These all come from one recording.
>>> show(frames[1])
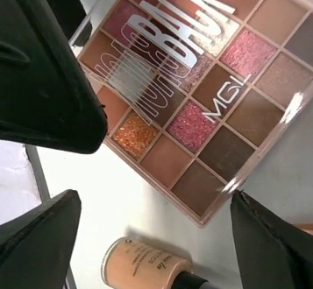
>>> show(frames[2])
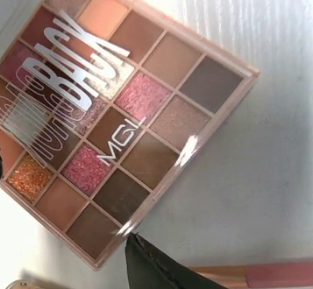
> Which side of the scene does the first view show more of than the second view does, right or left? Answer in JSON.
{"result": "left"}
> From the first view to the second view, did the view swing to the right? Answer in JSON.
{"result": "yes"}
